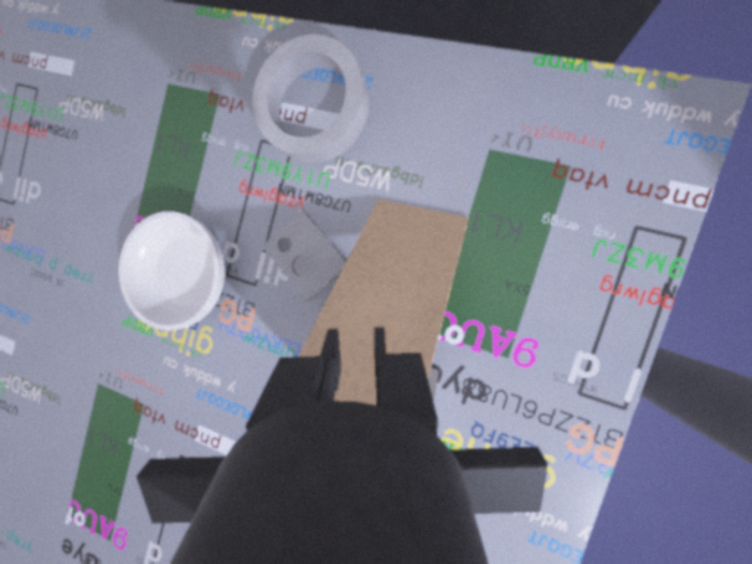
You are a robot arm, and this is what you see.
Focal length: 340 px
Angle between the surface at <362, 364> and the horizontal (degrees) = 39 degrees
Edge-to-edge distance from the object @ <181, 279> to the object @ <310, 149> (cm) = 10.2 centimetres
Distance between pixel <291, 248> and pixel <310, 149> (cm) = 9.2 centimetres
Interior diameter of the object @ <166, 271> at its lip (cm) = 10.6 centimetres
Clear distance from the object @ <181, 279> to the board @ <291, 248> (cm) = 3.9 centimetres
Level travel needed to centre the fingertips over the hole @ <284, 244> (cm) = 13.4 centimetres
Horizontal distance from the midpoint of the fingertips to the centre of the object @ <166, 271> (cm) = 23.5 centimetres
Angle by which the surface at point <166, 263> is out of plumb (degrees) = 90 degrees
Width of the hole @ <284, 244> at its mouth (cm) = 1.5 centimetres
